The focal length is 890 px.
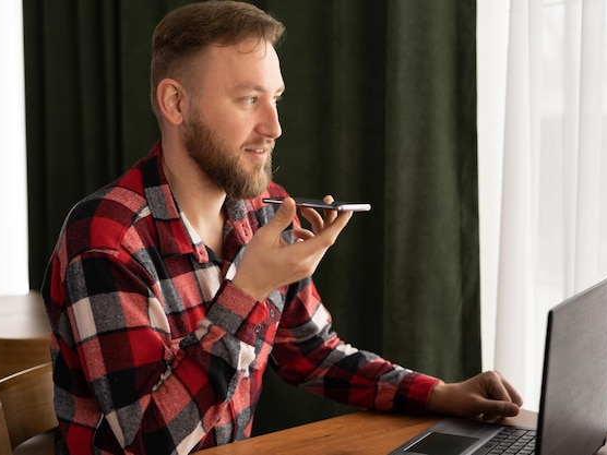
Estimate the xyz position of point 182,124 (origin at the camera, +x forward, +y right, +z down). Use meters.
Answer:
(1.60, -0.22, -0.18)

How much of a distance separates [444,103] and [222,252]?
85 cm

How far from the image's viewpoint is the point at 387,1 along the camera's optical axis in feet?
7.71

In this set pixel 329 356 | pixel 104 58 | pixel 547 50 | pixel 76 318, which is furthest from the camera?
pixel 104 58

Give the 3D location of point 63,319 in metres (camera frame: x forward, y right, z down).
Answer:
(1.45, -0.39, 0.15)

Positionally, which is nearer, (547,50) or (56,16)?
(547,50)

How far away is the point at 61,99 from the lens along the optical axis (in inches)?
130

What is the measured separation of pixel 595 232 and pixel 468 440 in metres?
0.79

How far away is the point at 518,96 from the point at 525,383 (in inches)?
27.4

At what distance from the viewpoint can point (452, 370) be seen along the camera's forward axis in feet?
7.41

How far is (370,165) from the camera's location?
246 centimetres

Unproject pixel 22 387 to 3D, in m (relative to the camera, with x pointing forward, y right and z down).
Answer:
(1.60, -0.50, 0.29)

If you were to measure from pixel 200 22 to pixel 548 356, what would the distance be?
877mm

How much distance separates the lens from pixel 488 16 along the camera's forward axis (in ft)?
7.15

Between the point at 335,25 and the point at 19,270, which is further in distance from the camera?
the point at 19,270

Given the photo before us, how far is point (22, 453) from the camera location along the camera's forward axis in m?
2.15

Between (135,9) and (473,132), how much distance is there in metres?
1.32

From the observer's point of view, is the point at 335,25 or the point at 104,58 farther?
the point at 104,58

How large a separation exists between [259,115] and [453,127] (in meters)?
0.81

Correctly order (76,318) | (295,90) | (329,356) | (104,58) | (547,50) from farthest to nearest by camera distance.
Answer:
1. (104,58)
2. (295,90)
3. (547,50)
4. (329,356)
5. (76,318)

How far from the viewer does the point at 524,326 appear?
2.15 m

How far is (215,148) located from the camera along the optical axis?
156 cm

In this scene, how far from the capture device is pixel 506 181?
2.14 m
